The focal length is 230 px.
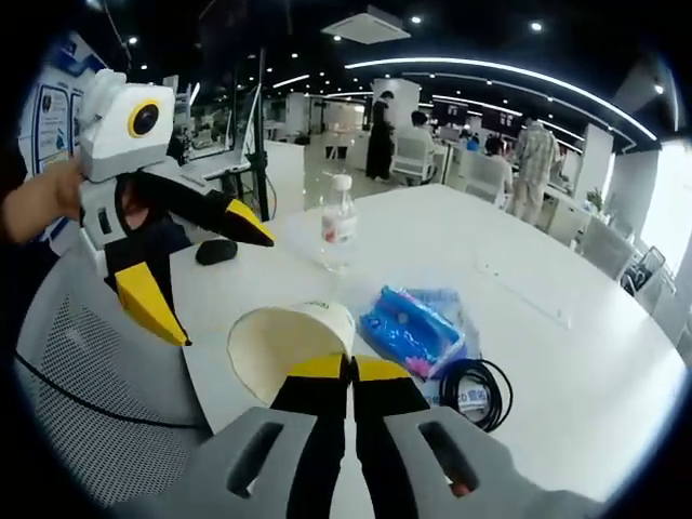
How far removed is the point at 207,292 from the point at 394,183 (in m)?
3.709

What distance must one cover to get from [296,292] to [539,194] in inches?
103.79

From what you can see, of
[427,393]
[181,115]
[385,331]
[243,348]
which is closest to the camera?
[243,348]

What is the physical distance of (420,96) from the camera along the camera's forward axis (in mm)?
4915

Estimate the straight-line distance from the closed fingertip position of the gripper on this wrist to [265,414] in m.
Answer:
0.083

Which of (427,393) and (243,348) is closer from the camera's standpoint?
(243,348)

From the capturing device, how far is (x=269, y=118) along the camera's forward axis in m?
5.023

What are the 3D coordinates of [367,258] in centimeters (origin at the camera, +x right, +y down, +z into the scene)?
(3.7, 0.8, 47.3)

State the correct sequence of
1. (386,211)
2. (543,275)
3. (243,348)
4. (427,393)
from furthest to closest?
1. (386,211)
2. (543,275)
3. (427,393)
4. (243,348)

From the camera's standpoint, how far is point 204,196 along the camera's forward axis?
149 mm

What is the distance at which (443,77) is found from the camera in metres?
3.872

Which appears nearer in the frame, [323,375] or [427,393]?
[323,375]

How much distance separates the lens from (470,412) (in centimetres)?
20.2

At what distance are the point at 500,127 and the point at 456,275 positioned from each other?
3.011 metres

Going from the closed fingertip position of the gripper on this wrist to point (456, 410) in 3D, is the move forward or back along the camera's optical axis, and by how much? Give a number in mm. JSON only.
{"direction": "forward", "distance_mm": 55}

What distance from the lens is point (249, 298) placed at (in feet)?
1.147

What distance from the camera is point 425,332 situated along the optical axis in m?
0.275

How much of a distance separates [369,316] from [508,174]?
2405 millimetres

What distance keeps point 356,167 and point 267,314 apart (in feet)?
15.582

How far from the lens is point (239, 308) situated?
0.329 m

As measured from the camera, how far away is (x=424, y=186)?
3.302ft

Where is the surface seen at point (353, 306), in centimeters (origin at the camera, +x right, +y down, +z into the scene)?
(0.6, 8.2, 35.9)

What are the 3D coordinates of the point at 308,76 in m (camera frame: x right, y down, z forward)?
(-1.101, -4.850, 4.721)

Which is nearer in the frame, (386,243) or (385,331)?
(385,331)

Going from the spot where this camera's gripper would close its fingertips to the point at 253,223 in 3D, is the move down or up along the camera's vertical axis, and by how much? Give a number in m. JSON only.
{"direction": "up", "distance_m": 0.081}

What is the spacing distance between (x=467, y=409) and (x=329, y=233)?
1.101ft

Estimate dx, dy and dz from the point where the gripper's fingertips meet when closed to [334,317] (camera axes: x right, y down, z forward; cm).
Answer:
(-2.0, -1.8, 0.6)
